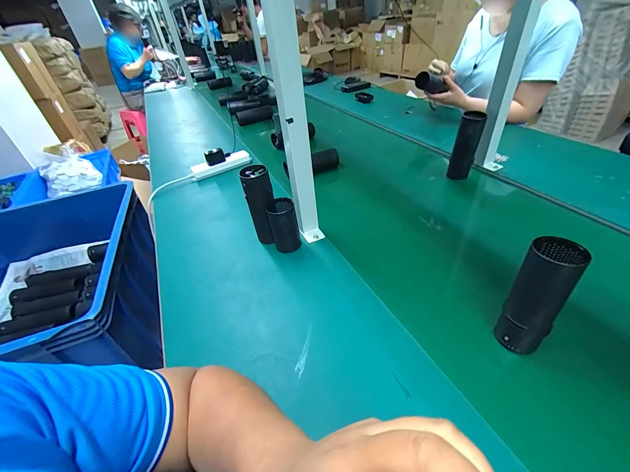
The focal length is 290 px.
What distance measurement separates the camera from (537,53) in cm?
89.2

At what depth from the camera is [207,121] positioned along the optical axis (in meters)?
1.316

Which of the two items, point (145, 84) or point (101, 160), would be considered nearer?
point (101, 160)

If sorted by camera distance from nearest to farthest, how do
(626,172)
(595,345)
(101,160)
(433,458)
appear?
(433,458), (595,345), (626,172), (101,160)

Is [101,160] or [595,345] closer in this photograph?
[595,345]

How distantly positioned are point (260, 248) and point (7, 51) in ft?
7.360

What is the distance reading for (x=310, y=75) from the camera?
5.772ft

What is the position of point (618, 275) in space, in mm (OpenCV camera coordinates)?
(500, 66, 477)

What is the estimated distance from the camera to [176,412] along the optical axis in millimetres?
273

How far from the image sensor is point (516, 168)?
2.513 ft

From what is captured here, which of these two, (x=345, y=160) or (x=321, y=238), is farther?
(x=345, y=160)

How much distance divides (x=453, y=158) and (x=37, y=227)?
4.190 ft

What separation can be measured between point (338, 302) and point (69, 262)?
0.905 m

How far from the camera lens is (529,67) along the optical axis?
0.923 metres

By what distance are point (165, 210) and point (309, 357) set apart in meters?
0.605

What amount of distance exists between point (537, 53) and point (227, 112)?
1395mm

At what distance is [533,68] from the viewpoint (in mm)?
917

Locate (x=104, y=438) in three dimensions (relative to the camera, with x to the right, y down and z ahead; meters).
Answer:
(-0.150, 0.145, 0.206)

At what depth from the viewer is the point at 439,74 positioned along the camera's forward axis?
3.436 ft

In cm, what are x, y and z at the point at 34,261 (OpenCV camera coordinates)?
(-86.5, 7.9, 88.8)

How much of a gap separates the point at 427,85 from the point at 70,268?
126.4cm

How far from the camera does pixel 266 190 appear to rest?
1.795 feet

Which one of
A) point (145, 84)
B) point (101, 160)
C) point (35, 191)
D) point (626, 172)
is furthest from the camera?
point (145, 84)
